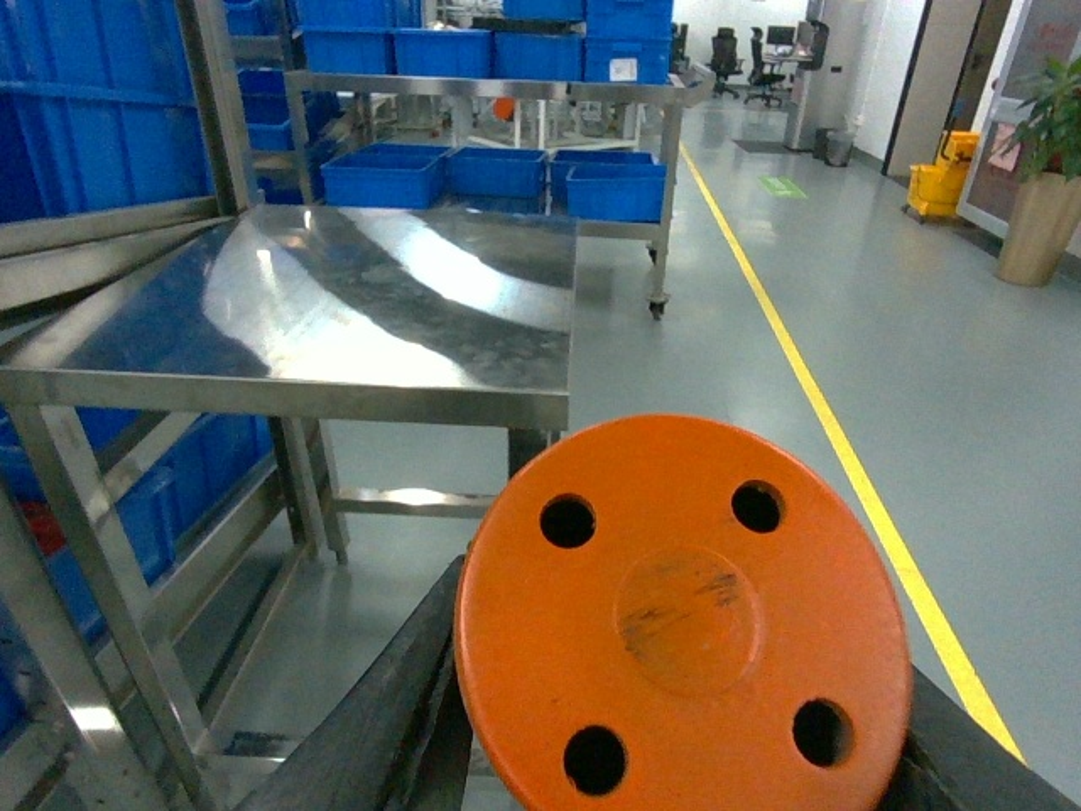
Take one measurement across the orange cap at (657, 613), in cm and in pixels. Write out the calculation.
True size ≈ 4.4 cm
Endpoints: (458, 613), (899, 613)
Size in the image = 899 - 458 = 441 px
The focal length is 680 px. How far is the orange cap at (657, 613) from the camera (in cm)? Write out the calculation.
Depth = focal length * true size / size in the image = 680 * 4.4 / 441 = 6.8 cm
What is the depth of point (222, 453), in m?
1.283
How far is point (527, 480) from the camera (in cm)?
7.1
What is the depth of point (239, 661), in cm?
120.6
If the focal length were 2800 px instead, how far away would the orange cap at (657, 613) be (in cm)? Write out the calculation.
Depth = focal length * true size / size in the image = 2800 * 4.4 / 441 = 27.9 cm
